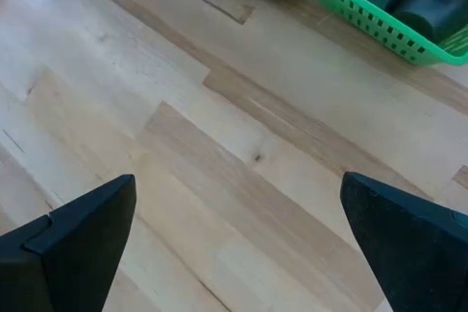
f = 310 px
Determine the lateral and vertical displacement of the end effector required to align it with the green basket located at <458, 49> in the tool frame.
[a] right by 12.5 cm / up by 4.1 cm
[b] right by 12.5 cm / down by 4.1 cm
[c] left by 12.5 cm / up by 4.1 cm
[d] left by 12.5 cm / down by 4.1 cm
[a]
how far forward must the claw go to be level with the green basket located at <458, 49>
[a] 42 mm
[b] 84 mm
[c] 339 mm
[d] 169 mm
[b]
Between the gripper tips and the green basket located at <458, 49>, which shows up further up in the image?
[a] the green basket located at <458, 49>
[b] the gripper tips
[a]
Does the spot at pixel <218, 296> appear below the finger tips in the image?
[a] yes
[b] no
[a]
